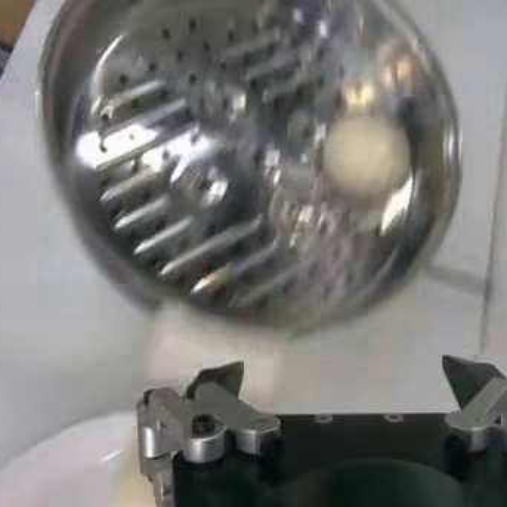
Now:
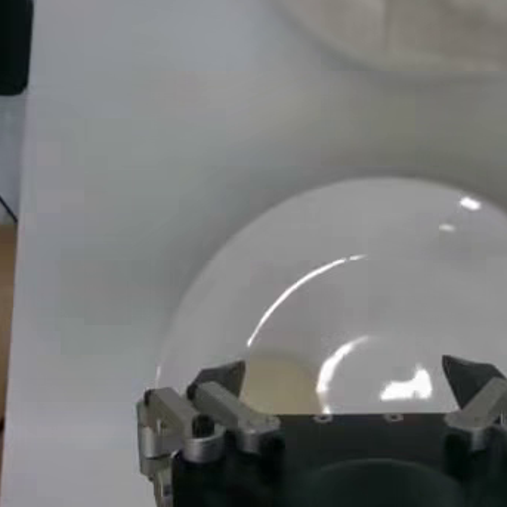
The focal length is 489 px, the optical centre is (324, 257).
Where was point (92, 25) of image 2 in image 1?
out of view
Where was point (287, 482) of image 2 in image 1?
on the gripper
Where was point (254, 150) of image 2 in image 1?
[72, 371]
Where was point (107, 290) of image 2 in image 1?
out of view
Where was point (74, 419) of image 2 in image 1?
out of view
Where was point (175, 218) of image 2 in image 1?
out of view
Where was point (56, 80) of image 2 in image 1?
out of view
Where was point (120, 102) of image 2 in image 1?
out of view
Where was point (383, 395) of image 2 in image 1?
out of view
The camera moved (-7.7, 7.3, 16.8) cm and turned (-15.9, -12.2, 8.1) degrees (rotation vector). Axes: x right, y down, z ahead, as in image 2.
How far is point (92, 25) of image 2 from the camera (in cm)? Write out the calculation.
Match in image 1: out of view, so can't triangulate
Depth ≈ 33.3 cm
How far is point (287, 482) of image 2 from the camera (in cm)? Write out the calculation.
Match in image 1: it moves with the camera, so can't triangulate
Depth ≈ 13.6 cm
